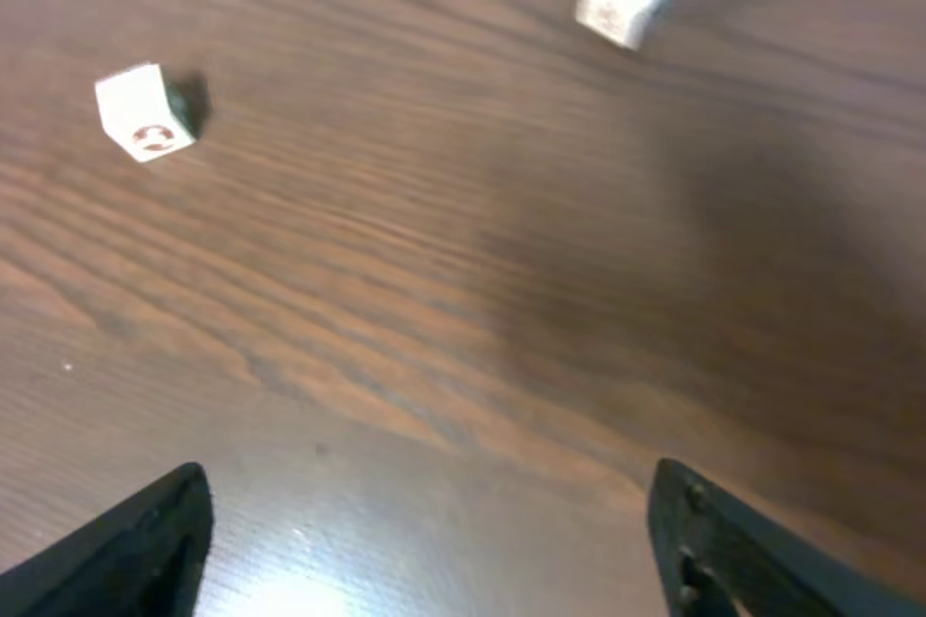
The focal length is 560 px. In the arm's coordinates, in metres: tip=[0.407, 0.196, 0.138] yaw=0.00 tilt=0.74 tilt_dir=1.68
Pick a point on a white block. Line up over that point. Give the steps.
White block: at (144, 122)
Spot straight below the gripper: (456, 492)
Offset right in the image ≈ -0.141 m
Offset up in the image ≈ 0.164 m
Image right, in the arm's axes = (cos(yaw), sin(yaw)) = (cos(0.00), sin(0.00)) = (1.000, 0.000)
Image up, in the arm's axes = (-sin(yaw), cos(yaw)) = (0.000, 1.000)
Move = offset right × image right + offset up × image up = -0.141 × (1.000, 0.000) + 0.164 × (0.000, 1.000) = (-0.141, 0.164) m
Goal = tip + move = (0.407, 0.196) + (-0.141, 0.164) = (0.266, 0.360) m
Length of the move = √((-0.141)² + 0.164²) = 0.216 m
Lined up before the move (within 0.02 m)? 0.216 ≥ 0.02, so no
